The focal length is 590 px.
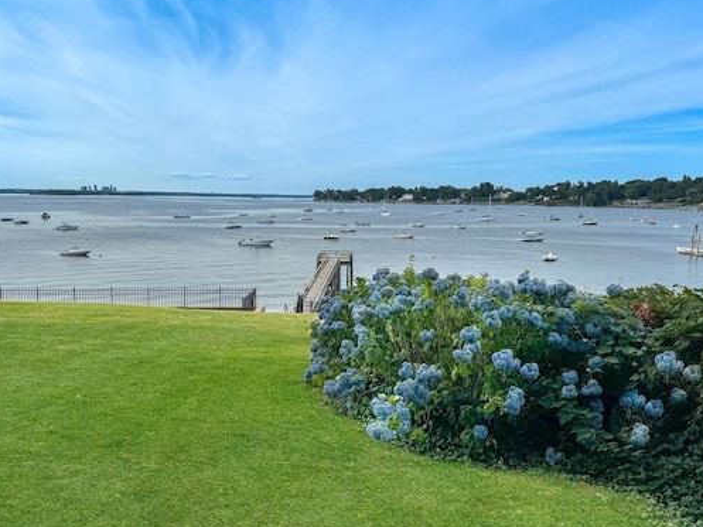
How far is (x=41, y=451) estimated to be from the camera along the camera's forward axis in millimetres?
4951

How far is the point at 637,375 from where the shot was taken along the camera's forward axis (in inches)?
200

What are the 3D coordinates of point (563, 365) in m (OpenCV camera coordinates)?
(1.95, 0.94, 5.51)

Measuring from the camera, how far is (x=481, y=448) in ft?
16.9

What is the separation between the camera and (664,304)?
570cm

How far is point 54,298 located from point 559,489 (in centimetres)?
3483

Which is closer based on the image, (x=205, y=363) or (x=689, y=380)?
(x=689, y=380)

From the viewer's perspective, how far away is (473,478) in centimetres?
474

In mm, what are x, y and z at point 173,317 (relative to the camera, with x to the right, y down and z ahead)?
(-4077, 1236, 13468)

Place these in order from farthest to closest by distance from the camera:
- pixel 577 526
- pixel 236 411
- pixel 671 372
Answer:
pixel 236 411
pixel 671 372
pixel 577 526

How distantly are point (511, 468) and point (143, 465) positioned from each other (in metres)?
3.04

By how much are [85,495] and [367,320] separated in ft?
10.9

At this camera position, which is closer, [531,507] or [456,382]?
[531,507]

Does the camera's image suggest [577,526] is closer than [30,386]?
Yes

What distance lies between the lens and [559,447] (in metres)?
5.23

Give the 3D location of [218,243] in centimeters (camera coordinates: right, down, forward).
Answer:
(-1700, -249, 7554)

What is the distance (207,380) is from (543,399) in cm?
399

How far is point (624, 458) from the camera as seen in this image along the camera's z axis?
193 inches

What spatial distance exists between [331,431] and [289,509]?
1578 millimetres

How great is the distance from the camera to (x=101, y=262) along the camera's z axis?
5417 centimetres

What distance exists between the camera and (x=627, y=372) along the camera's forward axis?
527cm

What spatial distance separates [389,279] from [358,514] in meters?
3.95

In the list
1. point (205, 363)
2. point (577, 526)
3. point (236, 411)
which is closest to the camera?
point (577, 526)
